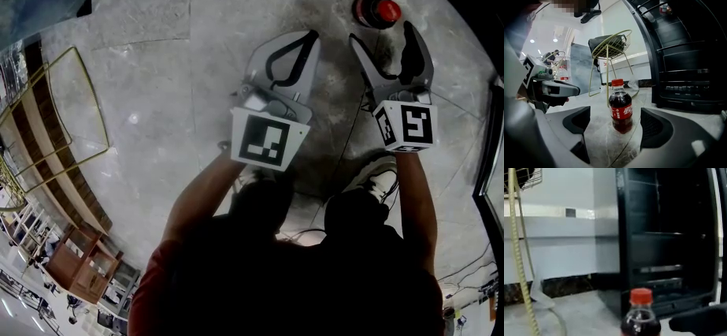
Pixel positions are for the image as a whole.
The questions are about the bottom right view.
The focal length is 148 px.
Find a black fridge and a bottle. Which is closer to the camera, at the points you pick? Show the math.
Black fridge: pixel (667, 187), depth ≈ 61.7 cm
Bottle: pixel (641, 321), depth ≈ 19.0 cm
Comparison: 19.0 < 61.7
Closer: bottle
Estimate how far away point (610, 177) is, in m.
0.380
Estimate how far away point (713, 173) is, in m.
0.406
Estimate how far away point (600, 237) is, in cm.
54.4
